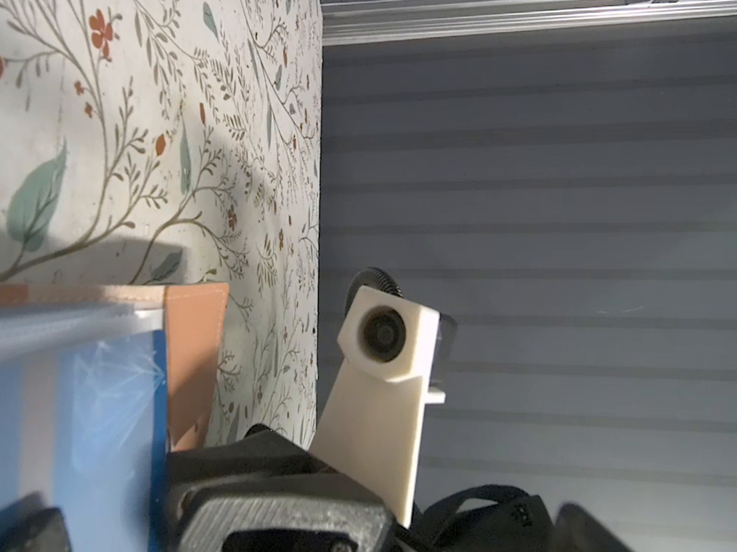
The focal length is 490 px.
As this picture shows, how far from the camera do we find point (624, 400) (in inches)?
25.57

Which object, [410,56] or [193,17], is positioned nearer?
[193,17]

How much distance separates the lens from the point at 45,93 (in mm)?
119

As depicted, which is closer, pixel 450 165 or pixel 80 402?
pixel 80 402

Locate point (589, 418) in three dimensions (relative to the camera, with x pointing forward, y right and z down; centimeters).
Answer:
(64.8, 26.4, 16.2)

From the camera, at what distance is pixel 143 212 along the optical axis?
0.173 metres

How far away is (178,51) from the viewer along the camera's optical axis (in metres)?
0.201

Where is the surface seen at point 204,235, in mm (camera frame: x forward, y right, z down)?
(235, -83, -19)

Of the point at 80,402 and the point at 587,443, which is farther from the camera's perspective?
the point at 587,443

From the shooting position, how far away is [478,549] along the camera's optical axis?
23.5 cm

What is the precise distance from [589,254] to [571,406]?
0.180 meters

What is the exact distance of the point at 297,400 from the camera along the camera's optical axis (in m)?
0.476

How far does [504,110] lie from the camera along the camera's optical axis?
2.258 feet

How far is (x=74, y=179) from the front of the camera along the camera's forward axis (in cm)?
13.2

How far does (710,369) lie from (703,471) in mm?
111

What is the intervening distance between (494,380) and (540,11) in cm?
46.7

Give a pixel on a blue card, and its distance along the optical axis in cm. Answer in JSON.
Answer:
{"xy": [99, 460], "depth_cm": 10.6}
